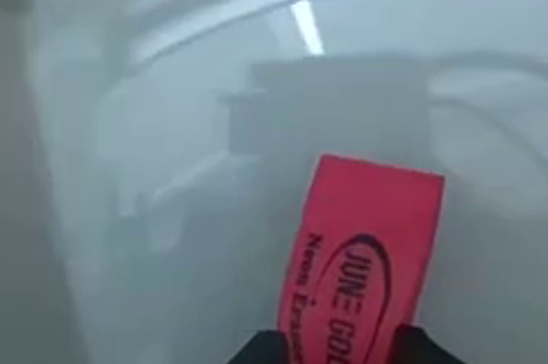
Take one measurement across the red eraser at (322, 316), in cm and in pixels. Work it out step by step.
Real span ≈ 1.6 cm
Edge pixels: (280, 308), (394, 332)
Span in the image = √((394 − 280)² + (332 − 308)²) = 116 px
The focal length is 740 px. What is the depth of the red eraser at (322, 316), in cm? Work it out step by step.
Depth = focal length × real span / span in the image = 740 × 1.6 / 116 = 10.2 cm
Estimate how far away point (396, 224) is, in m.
0.108
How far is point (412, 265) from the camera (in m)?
0.106
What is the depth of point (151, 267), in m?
0.135
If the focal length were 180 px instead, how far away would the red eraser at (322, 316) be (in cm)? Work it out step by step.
Depth = focal length × real span / span in the image = 180 × 1.6 / 116 = 2.5 cm
